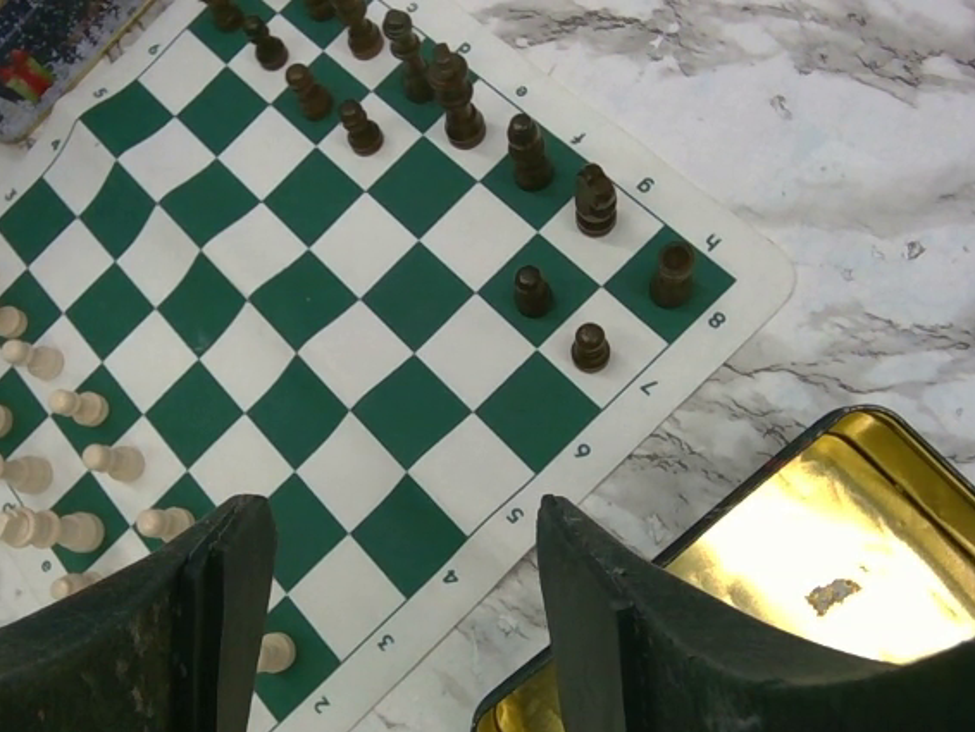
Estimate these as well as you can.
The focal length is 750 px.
> The gripper must shift which way to line up with the gold tin at (857, 546), left or right?
Right, I think.
> The dark brown pawn at (314, 99) — left of the gripper or not?
yes
> What is the remaining forward travel for the fingers to reach the board at (259, 276)? Answer in cm.
19.3 cm forward.
> The board at (259, 276) sideways from the fingers: how far? Answer in cm.
Close to 7.3 cm to the left.
> Along the approach direction, how far is the gold tin at (857, 546) past the fingertips? Answer in cm.
Approx. 5.3 cm.
